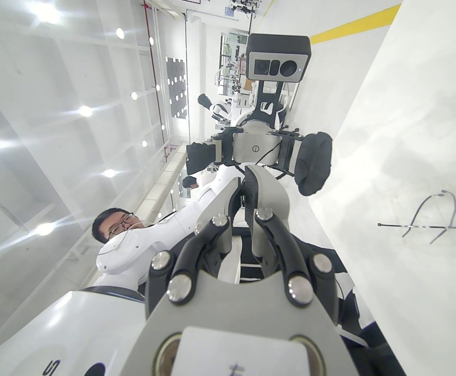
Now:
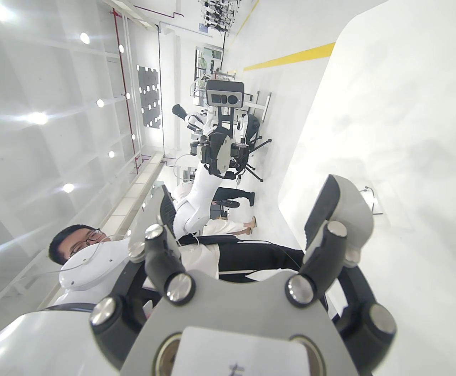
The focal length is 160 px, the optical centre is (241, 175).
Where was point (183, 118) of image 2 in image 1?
[208, 108]
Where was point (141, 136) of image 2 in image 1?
[169, 127]
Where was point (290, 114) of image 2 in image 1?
[322, 100]
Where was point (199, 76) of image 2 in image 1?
[224, 63]
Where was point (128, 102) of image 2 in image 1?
[158, 94]
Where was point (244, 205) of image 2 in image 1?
hidden
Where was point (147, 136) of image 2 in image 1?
[174, 127]
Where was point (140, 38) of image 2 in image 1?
[168, 29]
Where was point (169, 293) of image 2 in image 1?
on the gripper
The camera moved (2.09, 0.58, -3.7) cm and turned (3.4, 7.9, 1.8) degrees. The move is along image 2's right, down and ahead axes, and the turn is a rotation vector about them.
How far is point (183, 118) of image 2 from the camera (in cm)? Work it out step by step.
Same point in image 1: (208, 108)
Lens distortion: small
Without the rotation = (208, 108) rotated by (-3.4, -7.9, -1.8) degrees = (183, 118)
Disparity in x = 183 − 183 = 0 px, too small to triangulate
Depth by eye ≈ 264.1 cm
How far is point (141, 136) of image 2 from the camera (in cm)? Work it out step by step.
Same point in image 1: (169, 127)
Lens distortion: small
Without the rotation = (169, 127) rotated by (-3.4, -7.9, -1.8) degrees = (141, 137)
Disparity in y = 137 − 136 = 1 px, too small to triangulate
Depth by eye ≈ 628.7 cm
